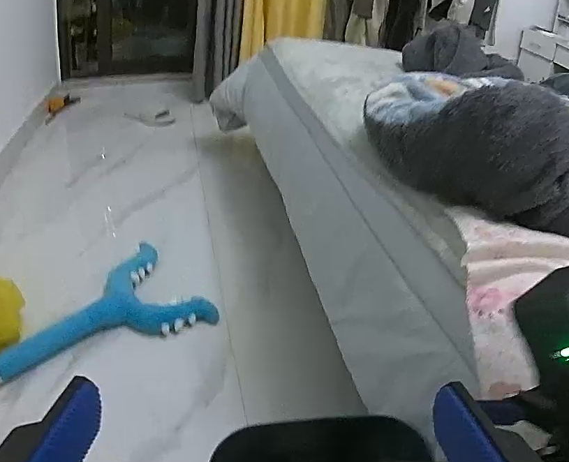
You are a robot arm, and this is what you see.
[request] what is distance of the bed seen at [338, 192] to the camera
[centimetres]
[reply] 64.0 centimetres from the camera.
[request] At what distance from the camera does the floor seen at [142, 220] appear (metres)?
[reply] I'd estimate 1.117 metres.
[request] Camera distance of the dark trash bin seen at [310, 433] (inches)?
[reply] About 15.9 inches from the camera.
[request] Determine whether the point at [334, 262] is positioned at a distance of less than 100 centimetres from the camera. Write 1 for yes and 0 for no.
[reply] 1
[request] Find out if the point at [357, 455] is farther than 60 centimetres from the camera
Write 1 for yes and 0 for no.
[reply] 0
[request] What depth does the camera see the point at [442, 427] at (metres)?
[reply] That's 0.101 metres.
